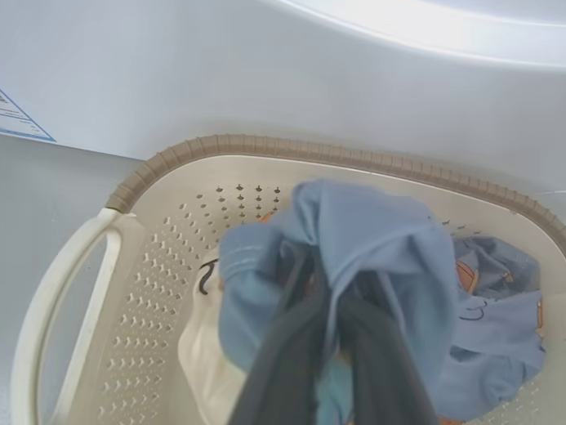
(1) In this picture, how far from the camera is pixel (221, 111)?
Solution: 23.1cm
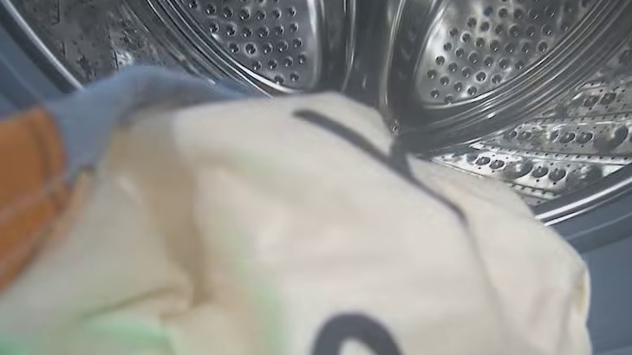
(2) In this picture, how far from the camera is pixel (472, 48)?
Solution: 38.3cm
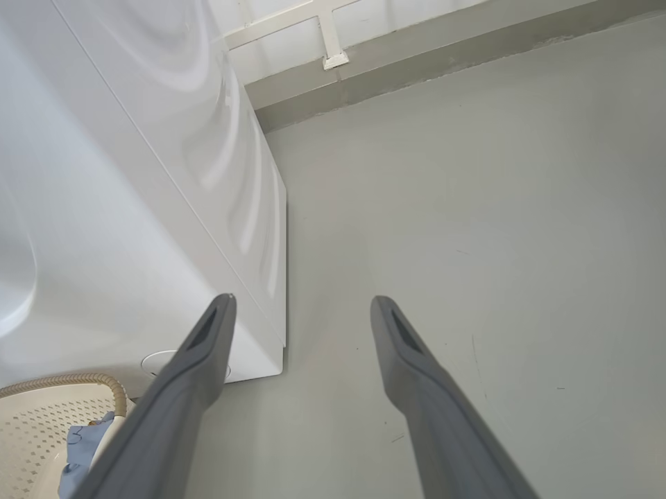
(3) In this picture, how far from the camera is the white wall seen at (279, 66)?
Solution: 98.8cm
